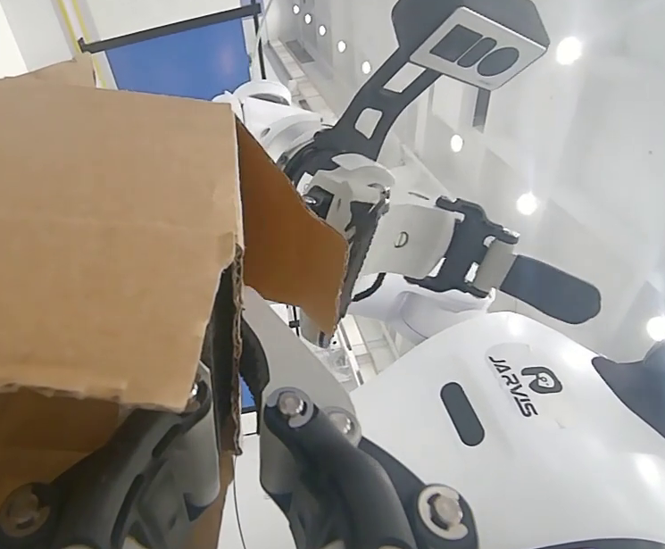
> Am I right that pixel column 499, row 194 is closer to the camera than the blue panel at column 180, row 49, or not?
No.
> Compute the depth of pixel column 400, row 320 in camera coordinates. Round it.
Roughly 66 cm.
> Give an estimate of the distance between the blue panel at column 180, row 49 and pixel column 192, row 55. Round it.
Roughly 8 cm.
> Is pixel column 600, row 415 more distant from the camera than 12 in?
Yes.
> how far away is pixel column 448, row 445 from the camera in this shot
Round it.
Roughly 43 cm.
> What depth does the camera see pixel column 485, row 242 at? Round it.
Roughly 23 cm.
